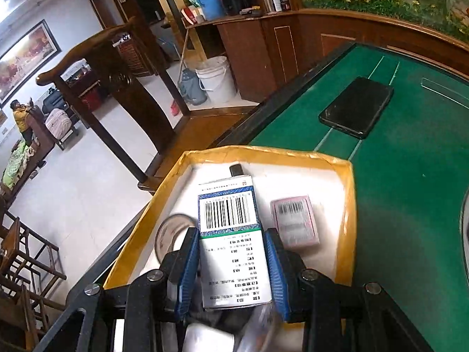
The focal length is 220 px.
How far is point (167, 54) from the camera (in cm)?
299.9
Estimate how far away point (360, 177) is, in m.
0.211
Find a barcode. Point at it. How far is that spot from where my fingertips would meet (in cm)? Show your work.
Where the fingertips would meet: at (234, 236), depth ≈ 12.9 cm
Barcode: at (287, 207), depth ≈ 17.5 cm
Ahead = object depth − fingertip depth = 17.5 − 12.9 = 4.6 cm
Right of the fingertips ≈ 4.4 cm
Down from the fingertips ≈ -1.1 cm
Straight-line distance = √(ahead² + right² + down²) = √(4.6² + 4.4² + (-1.1)²) = 6.5 cm
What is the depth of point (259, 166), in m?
0.220
